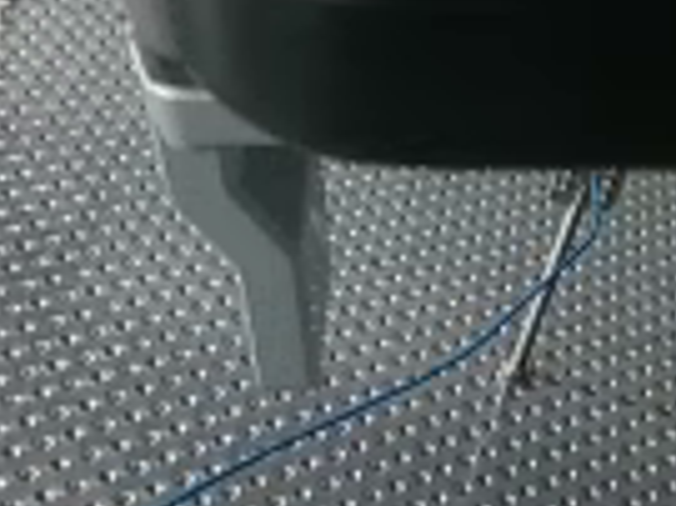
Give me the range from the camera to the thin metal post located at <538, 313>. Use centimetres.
It's about 73.9 cm away.
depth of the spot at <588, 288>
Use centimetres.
Looks like 84.1 cm.
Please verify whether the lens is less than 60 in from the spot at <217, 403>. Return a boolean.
true
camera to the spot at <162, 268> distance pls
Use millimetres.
The camera is 768 mm from the spot at <162, 268>.
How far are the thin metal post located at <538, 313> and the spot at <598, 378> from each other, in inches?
roughly 2.4 in
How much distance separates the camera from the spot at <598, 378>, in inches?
About 30.5 in.
